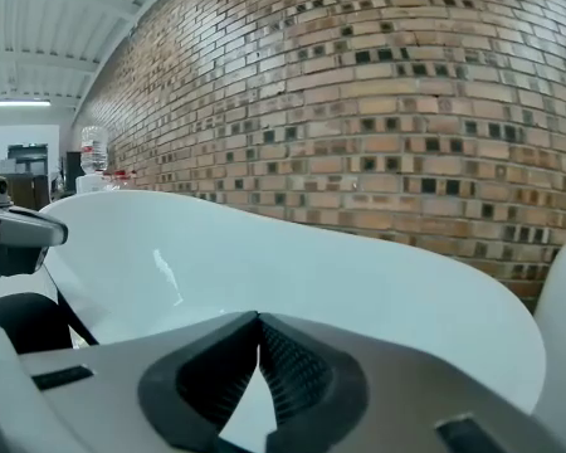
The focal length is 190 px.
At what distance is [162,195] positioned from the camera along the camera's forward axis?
81.0cm

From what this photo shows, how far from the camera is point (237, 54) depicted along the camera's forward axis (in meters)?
0.651

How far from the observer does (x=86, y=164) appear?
1113mm

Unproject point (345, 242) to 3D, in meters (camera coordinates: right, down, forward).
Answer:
(0.193, 0.049, 0.581)

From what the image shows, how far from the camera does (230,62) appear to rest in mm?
672

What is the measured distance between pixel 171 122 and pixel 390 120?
109.5 cm

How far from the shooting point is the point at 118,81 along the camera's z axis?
1186 millimetres

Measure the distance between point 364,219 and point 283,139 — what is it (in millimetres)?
397

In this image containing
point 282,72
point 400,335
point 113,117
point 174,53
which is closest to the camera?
point 400,335

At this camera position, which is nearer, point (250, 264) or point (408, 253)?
point (408, 253)

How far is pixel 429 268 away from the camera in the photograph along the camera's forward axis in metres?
0.435

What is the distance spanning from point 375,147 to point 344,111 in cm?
15.5

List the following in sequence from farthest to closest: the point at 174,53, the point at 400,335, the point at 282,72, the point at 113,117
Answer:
the point at 113,117 > the point at 174,53 > the point at 282,72 > the point at 400,335

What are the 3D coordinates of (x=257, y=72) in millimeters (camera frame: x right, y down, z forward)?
(-87, -629, 637)

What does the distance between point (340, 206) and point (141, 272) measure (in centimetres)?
83.2

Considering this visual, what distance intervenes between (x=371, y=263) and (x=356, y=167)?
296 millimetres

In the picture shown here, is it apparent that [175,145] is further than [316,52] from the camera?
Yes

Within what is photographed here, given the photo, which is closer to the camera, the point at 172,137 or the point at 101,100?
the point at 172,137

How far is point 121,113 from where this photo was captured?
1204 mm

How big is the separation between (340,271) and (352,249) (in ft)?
0.254

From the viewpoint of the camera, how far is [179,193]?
97.0cm

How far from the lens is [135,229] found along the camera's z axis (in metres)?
0.684

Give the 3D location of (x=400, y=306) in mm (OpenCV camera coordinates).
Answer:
(332, 221, 477)
